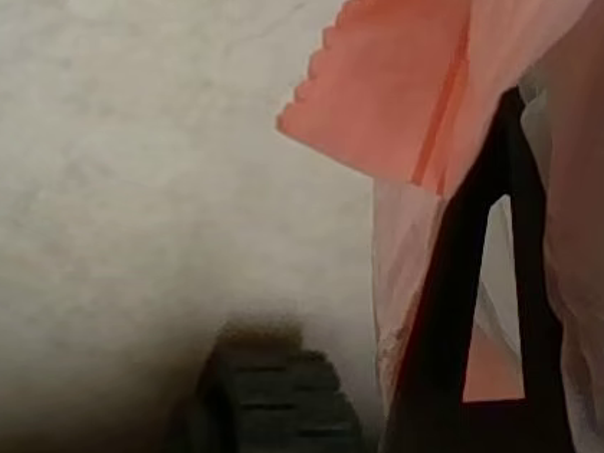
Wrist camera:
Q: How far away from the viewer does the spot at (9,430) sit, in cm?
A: Roughly 53.6 centimetres
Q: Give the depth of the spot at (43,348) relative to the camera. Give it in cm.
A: Roughly 49.4 centimetres
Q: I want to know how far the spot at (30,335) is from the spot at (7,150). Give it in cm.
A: Roughly 11.5 centimetres
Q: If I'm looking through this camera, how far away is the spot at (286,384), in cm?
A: Roughly 46.4 centimetres
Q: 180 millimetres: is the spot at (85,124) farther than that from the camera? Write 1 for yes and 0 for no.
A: 1
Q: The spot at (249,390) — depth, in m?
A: Roughly 0.460 metres
